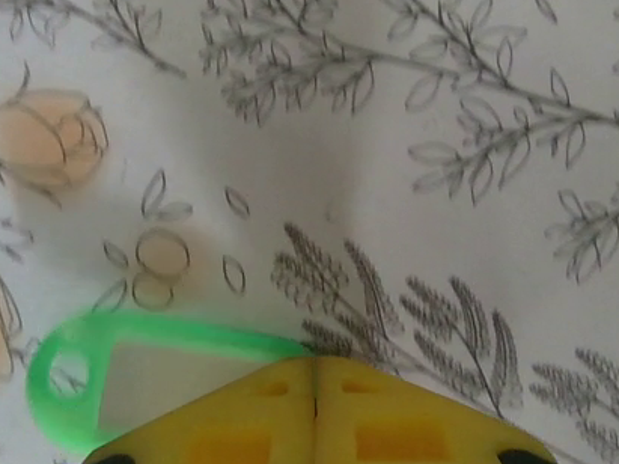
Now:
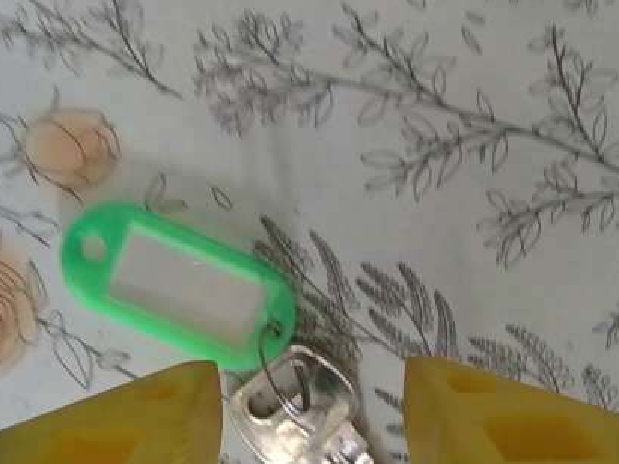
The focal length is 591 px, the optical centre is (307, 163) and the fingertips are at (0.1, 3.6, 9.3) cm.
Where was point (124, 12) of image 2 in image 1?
out of view
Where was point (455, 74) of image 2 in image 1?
[525, 49]
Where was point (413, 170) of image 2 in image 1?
[471, 167]
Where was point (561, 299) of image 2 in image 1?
out of view
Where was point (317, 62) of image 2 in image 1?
[355, 33]
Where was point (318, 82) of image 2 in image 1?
[356, 57]
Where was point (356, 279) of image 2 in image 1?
[399, 297]
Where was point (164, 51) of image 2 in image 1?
[163, 18]
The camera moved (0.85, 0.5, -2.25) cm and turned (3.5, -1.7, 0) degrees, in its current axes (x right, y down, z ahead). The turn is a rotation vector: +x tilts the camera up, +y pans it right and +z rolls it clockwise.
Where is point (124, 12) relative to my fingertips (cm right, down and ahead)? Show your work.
Same point in image 1: out of view, so can't triangulate
Estimated depth ≈ 11.6 cm
Right of the camera = (x − centre x) × depth / focal length = (124 − 307) × 11.6 / 591 = -3.6 cm
Down from the camera = (y − centre y) × depth / focal length = (12 − 163) × 11.6 / 591 = -3.0 cm
From the fingertips = (right, down, depth) − fingertips = (-3.6, -3.0, 11.6) − (0.1, 3.6, 9.3) = (-3.7, -6.6, 2.3) cm
Would closing now pinch that exact spot? no
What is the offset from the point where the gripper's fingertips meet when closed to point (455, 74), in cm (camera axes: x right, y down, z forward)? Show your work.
Same point in image 1: (525, 49)
Lens distortion: small
With the camera's turn undone = (525, 49) rotated by (-3.5, 1.7, 0) degrees = (543, 85)
Shift in x = 543 − 455 = 88 px
Pixels from centre = 543 − 307 = 236 px
Depth = (focal length × move right − pixels from centre × move ahead) / shift = (591 × 0.85 − 236 × (-2.25)) / 88 = (502.35 − (-531)) / 88 = 1033.35 / 88 = 11.7 cm
Right of the camera = (x − centre x) × depth / focal length = (455 − 307) × 11.7 / 591 = 2.9 cm
Down from the camera = (y − centre y) × depth / focal length = (74 − 163) × 11.7 / 591 = -1.8 cm
From the fingertips = (right, down, depth) − fingertips = (2.9, -1.8, 11.7) − (0.1, 3.6, 9.3) = (2.8, -5.4, 2.4) cm
Would closing now pinch that exact spot? no
